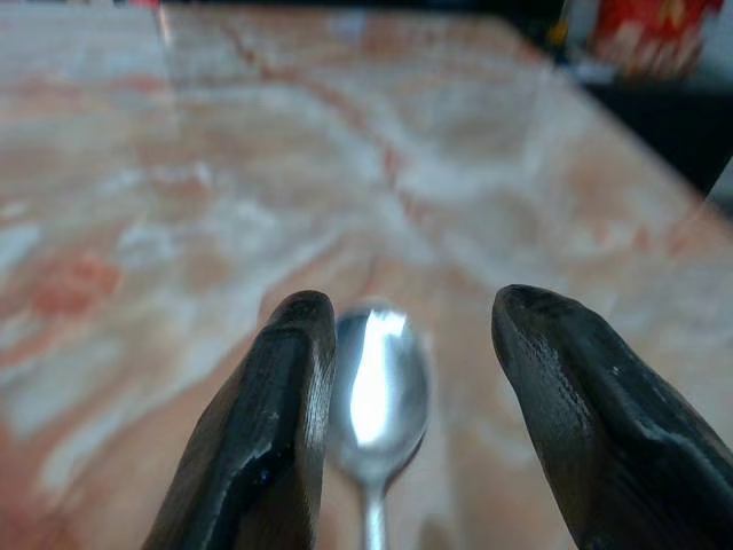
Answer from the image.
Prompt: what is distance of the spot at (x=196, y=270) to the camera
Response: 21.8 centimetres.

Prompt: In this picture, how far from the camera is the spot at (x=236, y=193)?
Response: 27.2 centimetres.

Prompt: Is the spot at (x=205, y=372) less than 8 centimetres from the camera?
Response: No.

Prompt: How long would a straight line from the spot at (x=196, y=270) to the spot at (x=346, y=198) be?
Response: 9.7 centimetres.

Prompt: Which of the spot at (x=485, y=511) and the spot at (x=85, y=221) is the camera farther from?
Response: The spot at (x=85, y=221).

